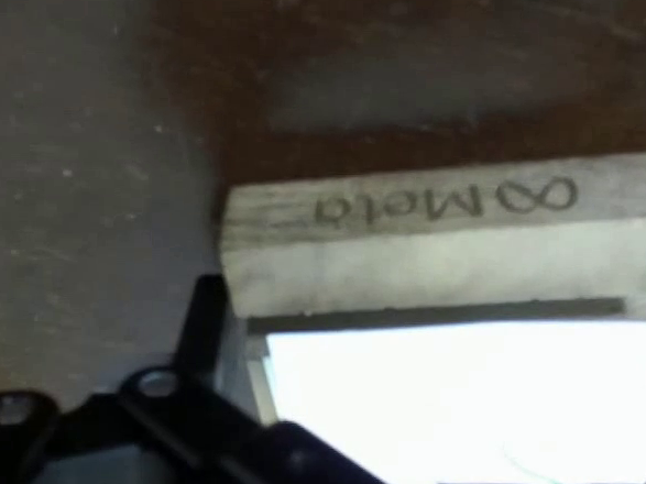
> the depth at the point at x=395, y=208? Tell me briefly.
Maybe 13.8 centimetres.
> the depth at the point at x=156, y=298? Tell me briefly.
Maybe 16.8 centimetres.
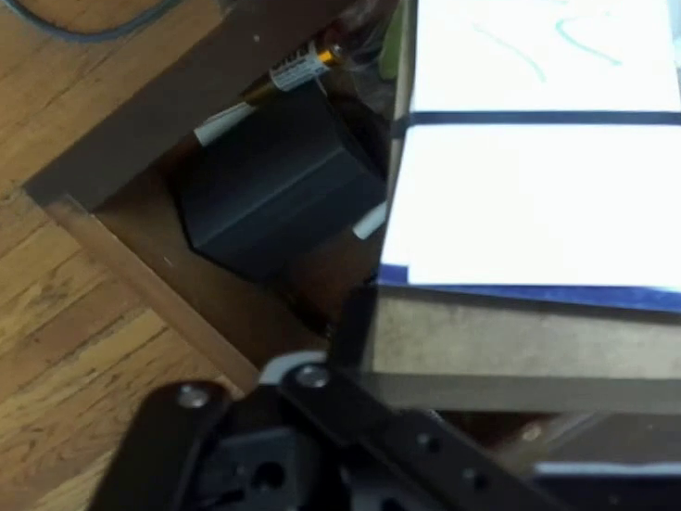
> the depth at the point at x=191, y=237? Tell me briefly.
Maybe 28.8 centimetres.
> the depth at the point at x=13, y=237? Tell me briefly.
Maybe 93.1 centimetres.
